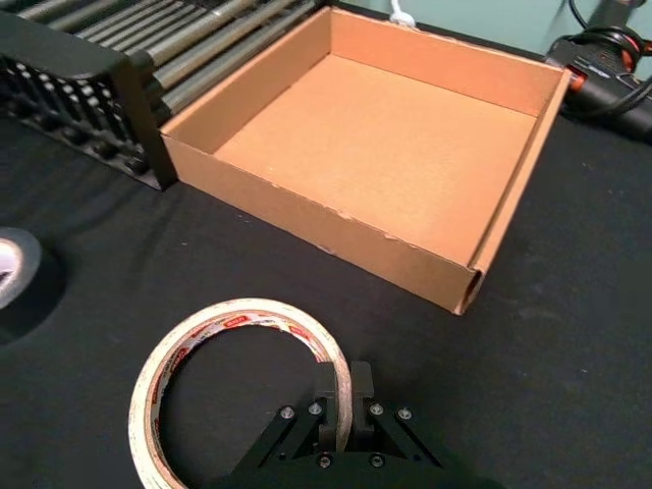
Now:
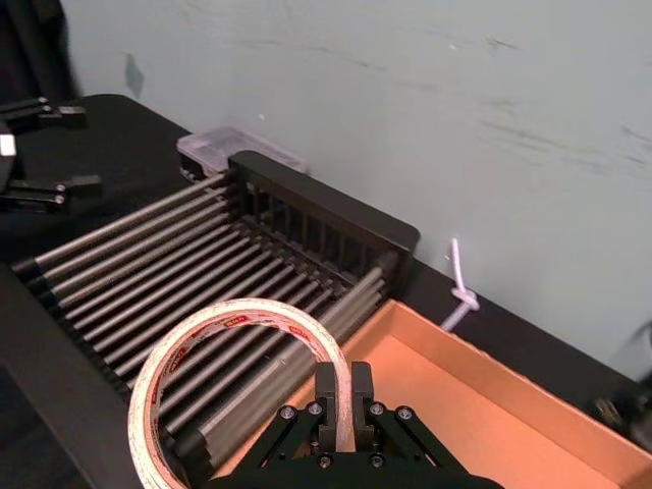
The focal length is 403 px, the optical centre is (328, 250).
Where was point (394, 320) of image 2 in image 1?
[334, 34]
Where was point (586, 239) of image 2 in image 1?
out of view
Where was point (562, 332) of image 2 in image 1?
[496, 35]
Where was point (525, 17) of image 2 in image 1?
out of view
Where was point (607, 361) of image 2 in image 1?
[537, 50]
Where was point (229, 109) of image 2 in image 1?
out of view
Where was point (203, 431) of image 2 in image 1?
[149, 51]
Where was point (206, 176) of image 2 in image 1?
out of view
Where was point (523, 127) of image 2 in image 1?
out of view
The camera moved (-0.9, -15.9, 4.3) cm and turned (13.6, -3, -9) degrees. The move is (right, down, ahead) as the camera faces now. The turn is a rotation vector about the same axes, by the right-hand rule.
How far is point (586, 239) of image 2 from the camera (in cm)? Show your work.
Match in image 1: out of view, so can't triangulate
Depth by eye ≈ 31.5 cm
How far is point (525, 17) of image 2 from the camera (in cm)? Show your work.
Match in image 1: out of view, so can't triangulate
Depth by eye ≈ 27.7 cm
